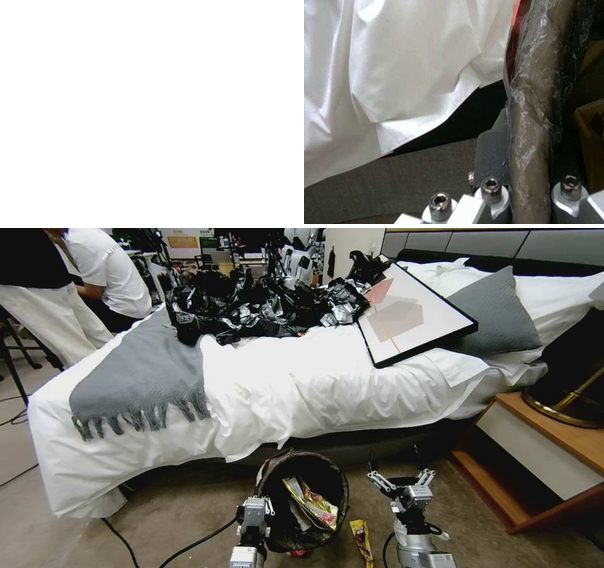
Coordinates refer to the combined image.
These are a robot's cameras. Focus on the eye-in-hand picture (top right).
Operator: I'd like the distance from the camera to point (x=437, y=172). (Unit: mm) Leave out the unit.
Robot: 509
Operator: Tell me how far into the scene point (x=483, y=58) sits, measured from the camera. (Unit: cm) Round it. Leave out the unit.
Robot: 30
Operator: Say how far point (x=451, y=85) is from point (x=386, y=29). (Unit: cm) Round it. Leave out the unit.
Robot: 8
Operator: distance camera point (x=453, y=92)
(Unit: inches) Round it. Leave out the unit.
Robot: 12
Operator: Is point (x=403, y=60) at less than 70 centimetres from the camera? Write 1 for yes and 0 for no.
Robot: 1
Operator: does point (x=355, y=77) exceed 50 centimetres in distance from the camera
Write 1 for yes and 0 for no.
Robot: 0
